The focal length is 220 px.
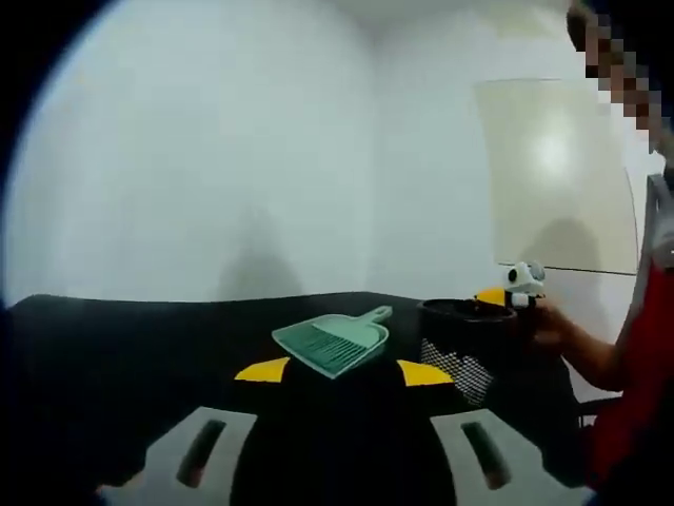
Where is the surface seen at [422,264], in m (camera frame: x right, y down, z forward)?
(0.294, 0.013, 0.794)

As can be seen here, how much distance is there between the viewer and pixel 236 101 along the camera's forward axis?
48.2 cm

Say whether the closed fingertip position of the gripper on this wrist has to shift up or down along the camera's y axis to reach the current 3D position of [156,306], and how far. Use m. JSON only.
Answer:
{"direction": "down", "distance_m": 0.053}

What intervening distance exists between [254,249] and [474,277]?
69.7 cm

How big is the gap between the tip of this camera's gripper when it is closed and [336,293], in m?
0.72

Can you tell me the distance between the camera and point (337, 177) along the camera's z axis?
0.81 metres

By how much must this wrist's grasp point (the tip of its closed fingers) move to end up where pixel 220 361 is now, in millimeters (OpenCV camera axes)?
(-145, 69, 93)

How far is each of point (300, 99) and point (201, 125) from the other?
384mm

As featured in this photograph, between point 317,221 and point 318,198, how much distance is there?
8.2 centimetres

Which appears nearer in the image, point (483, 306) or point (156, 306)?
point (483, 306)

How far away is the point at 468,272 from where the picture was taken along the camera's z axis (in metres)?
0.67

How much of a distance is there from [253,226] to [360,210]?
47.9 cm

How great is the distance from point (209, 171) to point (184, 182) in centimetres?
7.4

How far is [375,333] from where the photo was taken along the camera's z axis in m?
0.31

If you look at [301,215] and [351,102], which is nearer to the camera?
[301,215]

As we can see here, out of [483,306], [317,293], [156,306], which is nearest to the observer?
[483,306]

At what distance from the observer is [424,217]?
794 mm

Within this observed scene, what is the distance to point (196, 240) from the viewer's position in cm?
46.9

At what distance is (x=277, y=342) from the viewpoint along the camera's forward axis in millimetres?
304

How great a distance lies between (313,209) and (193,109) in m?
0.52

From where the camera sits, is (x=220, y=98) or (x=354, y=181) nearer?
(x=220, y=98)

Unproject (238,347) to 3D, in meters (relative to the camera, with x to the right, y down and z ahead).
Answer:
(-0.150, 0.123, 0.274)

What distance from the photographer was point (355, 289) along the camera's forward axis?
3.032ft

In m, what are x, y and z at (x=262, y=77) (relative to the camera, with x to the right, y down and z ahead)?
(-0.272, -0.614, 0.520)

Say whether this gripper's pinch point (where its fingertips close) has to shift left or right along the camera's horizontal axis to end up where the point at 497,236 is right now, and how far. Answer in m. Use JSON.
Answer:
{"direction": "right", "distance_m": 0.506}

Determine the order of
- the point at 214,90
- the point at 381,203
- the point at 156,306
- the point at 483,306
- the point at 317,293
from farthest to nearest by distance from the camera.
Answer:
the point at 381,203
the point at 317,293
the point at 214,90
the point at 156,306
the point at 483,306

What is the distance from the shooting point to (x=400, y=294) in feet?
2.79
